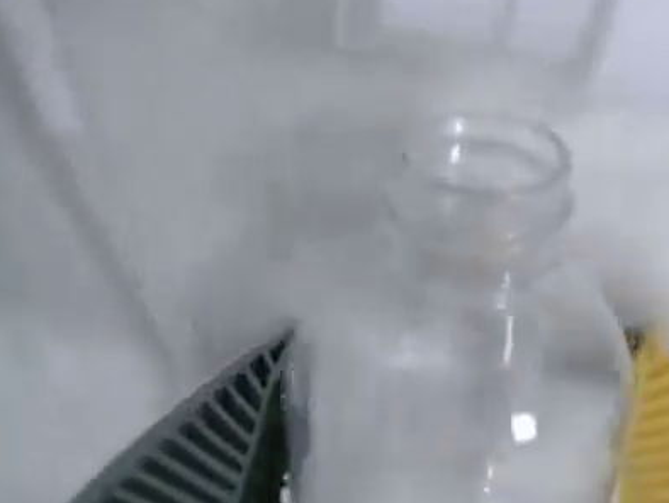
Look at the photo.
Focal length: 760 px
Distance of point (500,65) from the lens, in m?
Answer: Roughly 0.099 m.
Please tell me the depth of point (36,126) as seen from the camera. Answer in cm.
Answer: I'd say 10.7 cm.
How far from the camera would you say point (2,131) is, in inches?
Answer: The depth is 4.2 in.
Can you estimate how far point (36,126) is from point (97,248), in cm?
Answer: My estimate is 2.0 cm.
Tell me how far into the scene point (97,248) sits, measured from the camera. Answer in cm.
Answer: Roughly 11.7 cm from the viewpoint.
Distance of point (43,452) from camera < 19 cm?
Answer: yes
